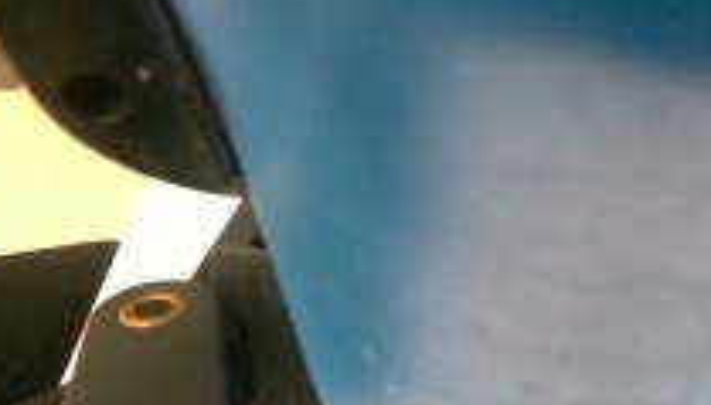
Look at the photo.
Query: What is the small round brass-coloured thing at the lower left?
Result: A metal ring around a hole
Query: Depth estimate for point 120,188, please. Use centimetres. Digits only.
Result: 124.5
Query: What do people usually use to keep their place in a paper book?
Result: A bookmark
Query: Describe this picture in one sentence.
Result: A blurry close-up shows dark gripper-like parts on the left, with a white strip between them, beside a large smooth surface that is blue and greyish white.
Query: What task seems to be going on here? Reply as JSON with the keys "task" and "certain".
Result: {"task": "holding or approaching a blue and pale surface with a gripper", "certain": false}
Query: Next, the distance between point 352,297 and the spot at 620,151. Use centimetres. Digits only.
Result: 2.7
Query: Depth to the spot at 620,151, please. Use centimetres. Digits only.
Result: 4.5
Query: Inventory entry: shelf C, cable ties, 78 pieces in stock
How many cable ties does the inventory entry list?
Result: The entry lists 78 pieces.
